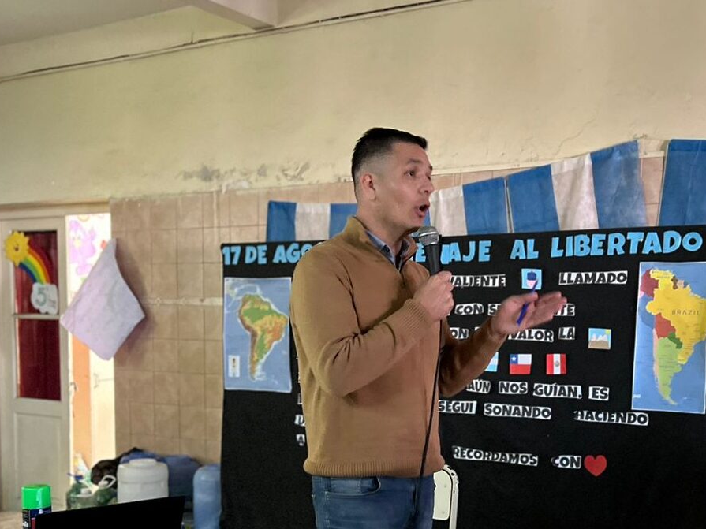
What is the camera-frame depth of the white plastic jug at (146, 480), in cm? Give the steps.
Opposite edges: (116, 480), (168, 480)
Real span across the view ≈ 28.0 cm
Span in the image = 168 − 116 = 52 px
Focal length ≈ 790 px
Depth = focal length × real span ÷ span in the image = 790 × 28.0 ÷ 52 = 425.4 cm
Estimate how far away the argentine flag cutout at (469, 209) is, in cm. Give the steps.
Opposite edges: (431, 208), (508, 208)
Real span across the view ≈ 36.6 cm
Span in the image = 508 − 431 = 77 px
Depth = focal length × real span ÷ span in the image = 790 × 36.6 ÷ 77 = 375.5 cm
